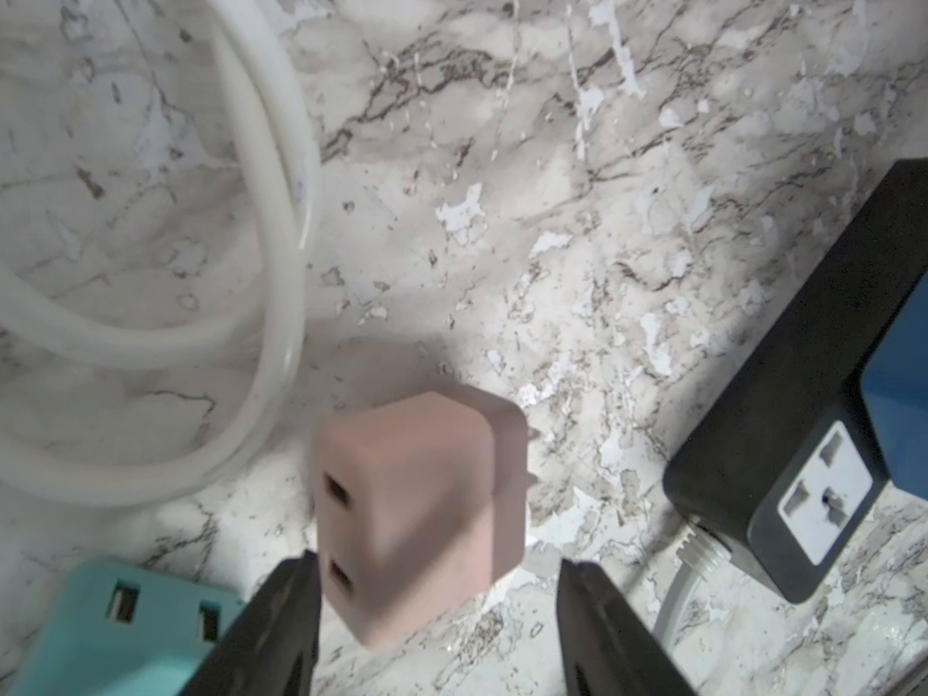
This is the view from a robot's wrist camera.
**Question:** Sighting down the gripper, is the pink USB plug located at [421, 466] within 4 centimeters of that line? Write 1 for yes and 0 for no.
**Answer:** 1

